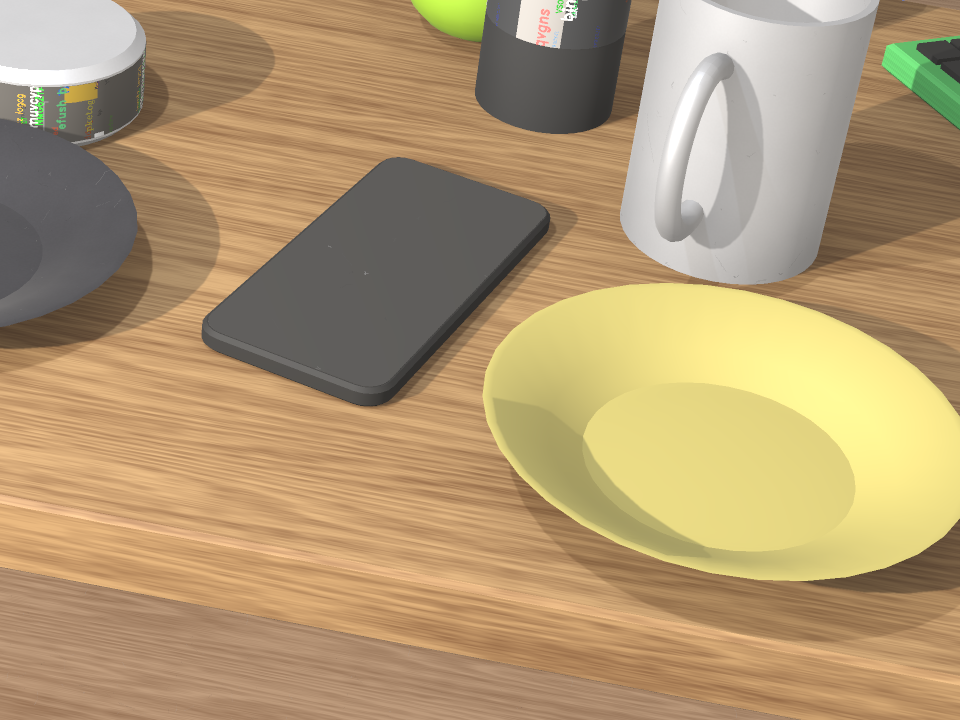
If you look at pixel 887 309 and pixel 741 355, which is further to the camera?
pixel 887 309

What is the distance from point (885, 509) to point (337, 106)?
0.321m

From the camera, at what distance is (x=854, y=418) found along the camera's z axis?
2.577 ft

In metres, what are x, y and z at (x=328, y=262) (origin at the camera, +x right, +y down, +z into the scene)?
(-0.056, -0.036, 0.828)

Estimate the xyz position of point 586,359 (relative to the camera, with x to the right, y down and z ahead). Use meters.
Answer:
(0.037, 0.000, 0.790)

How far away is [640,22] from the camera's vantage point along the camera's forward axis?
1049mm

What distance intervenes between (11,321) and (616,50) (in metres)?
0.309

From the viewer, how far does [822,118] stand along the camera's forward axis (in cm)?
83.4

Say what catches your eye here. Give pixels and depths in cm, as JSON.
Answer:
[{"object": "phone", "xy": [377, 281], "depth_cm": 82.1}]

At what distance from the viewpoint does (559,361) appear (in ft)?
2.567

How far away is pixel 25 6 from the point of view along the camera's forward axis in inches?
35.75

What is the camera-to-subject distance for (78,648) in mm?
2033

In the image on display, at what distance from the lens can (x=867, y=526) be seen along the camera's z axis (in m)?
0.735

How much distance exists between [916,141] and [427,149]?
22.1 cm

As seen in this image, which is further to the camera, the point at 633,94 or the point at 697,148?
the point at 633,94

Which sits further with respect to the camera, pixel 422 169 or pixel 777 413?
pixel 422 169

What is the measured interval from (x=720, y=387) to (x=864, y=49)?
141 mm

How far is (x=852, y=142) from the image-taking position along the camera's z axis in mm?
976
